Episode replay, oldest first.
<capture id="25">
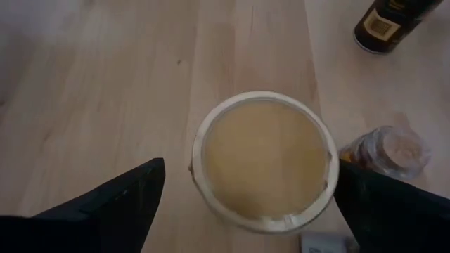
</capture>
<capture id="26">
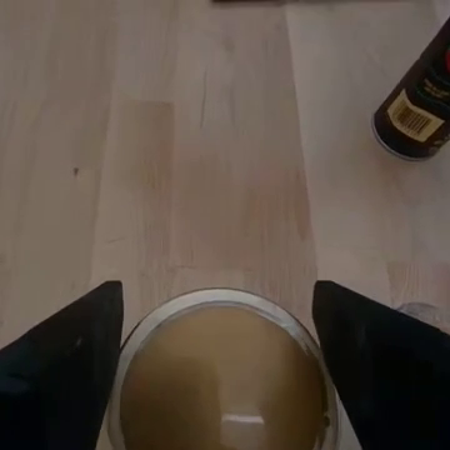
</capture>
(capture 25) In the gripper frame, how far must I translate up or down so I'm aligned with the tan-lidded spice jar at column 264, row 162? Up 13 millimetres.
